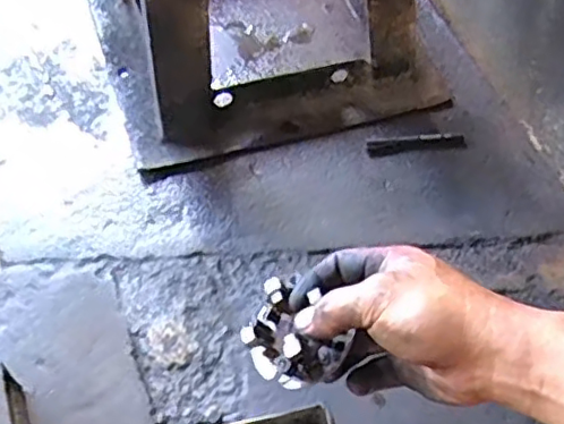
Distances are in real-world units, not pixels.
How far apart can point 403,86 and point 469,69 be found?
0.423 feet

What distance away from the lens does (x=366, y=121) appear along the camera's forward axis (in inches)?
36.06

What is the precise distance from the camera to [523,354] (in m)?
0.335

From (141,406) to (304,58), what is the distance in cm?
54.2

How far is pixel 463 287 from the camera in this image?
14.33 inches

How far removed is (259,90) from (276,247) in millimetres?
229

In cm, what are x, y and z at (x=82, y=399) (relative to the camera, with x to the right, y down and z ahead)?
(-19.1, 18.5, 71.5)

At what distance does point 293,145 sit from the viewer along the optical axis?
2.954ft

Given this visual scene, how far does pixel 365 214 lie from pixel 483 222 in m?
0.145

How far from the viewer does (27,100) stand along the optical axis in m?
0.943

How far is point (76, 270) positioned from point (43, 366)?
0.365 ft

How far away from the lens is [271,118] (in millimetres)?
913

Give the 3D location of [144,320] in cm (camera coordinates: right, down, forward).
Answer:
(-14.1, 11.5, 75.8)

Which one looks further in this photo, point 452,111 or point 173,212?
point 452,111

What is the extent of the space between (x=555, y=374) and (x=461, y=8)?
2.467 feet

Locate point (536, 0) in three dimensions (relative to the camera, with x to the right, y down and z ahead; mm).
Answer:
(313, -261, 800)

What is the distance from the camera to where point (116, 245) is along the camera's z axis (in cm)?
81.3

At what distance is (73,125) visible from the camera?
91.5 centimetres

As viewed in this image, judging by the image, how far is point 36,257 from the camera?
2.645 feet
